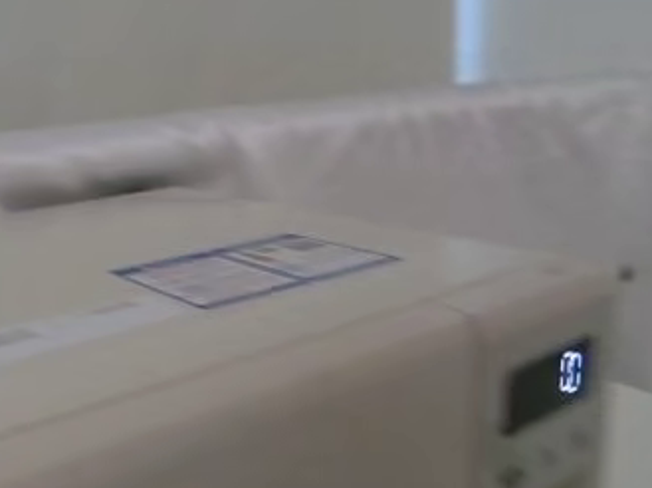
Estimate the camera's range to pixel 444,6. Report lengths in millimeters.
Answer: 910
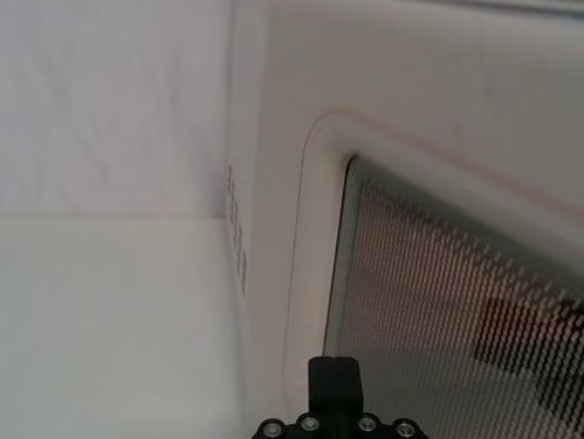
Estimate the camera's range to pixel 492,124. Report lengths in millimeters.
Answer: 138
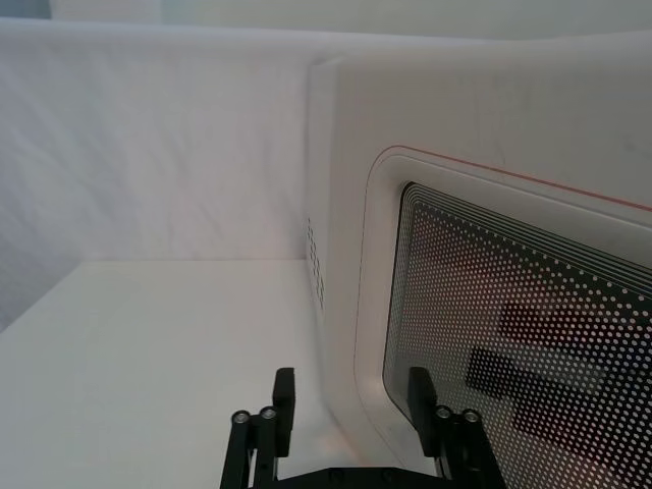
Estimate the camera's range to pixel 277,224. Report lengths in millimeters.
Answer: 554
